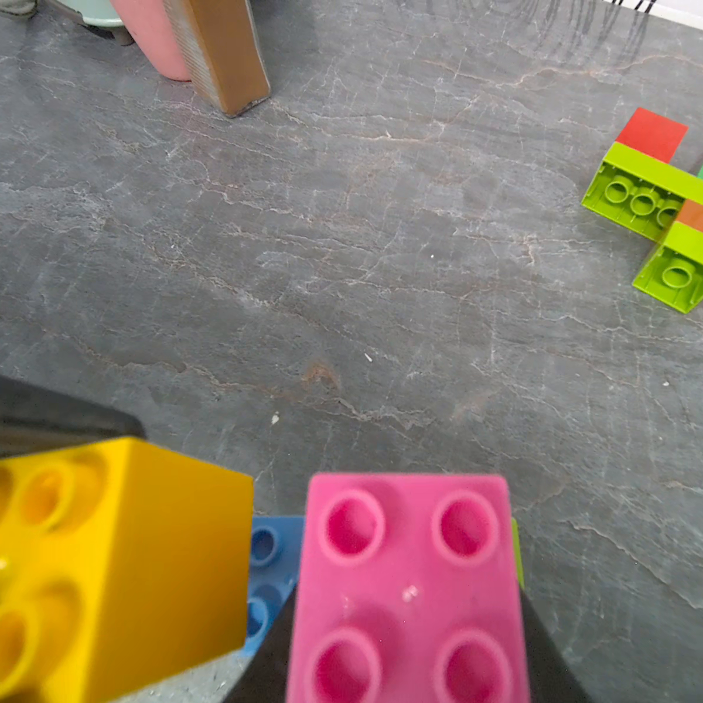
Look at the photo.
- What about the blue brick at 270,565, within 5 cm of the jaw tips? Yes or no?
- yes
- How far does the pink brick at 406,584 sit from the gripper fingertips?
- I estimate 4.6 cm.
